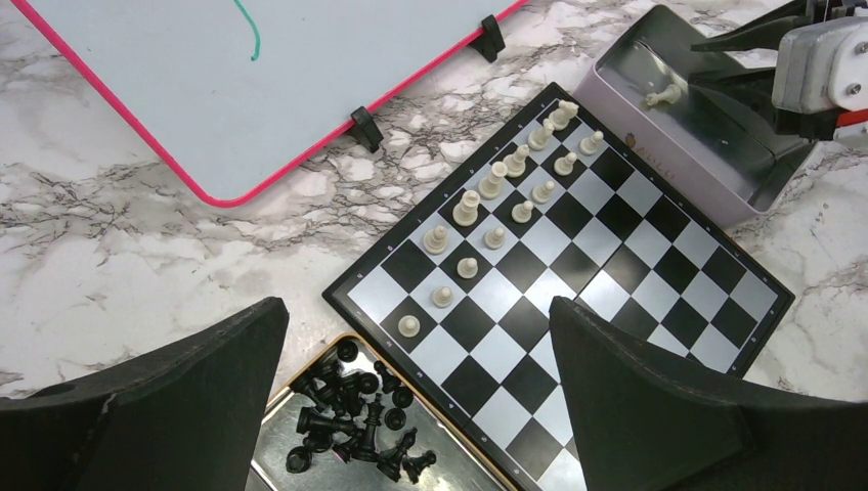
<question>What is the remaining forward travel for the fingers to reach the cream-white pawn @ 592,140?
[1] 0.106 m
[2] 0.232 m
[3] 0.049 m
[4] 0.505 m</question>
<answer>2</answer>
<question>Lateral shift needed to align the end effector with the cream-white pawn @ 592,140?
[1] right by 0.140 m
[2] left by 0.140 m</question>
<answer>1</answer>
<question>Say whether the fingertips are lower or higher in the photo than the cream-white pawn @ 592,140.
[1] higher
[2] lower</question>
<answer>2</answer>
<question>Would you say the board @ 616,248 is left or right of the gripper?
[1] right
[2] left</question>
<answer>1</answer>
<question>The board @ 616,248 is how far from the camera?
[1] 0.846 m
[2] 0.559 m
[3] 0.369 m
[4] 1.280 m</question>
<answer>3</answer>
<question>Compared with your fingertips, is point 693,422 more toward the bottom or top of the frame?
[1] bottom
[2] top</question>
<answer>1</answer>
